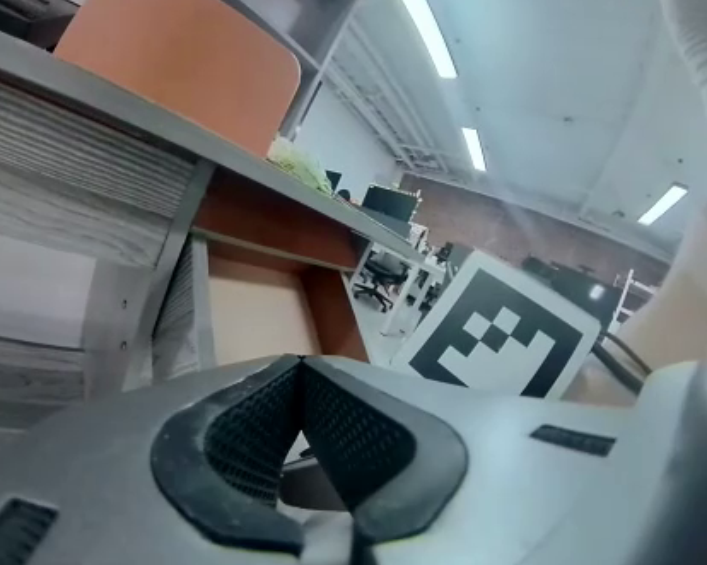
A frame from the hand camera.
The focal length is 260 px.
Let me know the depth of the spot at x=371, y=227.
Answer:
It's 0.22 m away.
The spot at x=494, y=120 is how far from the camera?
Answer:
2.84 m.
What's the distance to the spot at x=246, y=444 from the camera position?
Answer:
The camera is 0.08 m from the spot at x=246, y=444.
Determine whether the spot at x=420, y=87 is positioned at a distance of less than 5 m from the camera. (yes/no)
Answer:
yes
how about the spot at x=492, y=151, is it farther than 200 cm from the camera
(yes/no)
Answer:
yes
